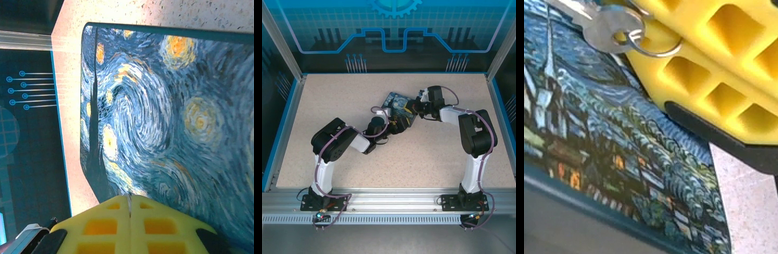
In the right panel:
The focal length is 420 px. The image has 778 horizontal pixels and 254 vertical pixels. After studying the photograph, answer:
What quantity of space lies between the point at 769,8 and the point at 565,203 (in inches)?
2.14

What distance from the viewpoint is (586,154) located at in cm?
7.8

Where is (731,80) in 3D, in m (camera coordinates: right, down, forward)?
(0.019, -0.011, 0.106)

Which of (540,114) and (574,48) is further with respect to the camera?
(574,48)

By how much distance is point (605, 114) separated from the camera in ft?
0.300

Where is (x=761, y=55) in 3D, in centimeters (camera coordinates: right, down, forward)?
(2.4, -1.6, 10.1)

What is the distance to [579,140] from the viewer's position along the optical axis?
3.09 inches

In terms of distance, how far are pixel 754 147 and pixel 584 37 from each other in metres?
0.055

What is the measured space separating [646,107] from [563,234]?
0.044 meters

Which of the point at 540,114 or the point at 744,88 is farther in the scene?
the point at 744,88

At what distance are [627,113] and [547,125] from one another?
32mm

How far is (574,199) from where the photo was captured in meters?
0.070

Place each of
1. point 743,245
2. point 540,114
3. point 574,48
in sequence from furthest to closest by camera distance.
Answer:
point 743,245, point 574,48, point 540,114

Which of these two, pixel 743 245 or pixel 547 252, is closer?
pixel 547 252

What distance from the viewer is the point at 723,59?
9.9 centimetres

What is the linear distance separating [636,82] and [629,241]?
0.147ft

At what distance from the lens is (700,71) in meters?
0.108

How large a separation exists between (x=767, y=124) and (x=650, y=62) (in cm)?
3.5

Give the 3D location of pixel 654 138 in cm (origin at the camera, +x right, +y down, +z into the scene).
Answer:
(0.1, 0.3, 10.8)

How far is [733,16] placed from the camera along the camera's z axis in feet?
0.322

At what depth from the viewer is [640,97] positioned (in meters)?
0.111

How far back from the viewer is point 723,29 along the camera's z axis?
0.099 m

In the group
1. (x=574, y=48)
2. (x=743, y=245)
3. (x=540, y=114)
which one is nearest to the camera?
(x=540, y=114)
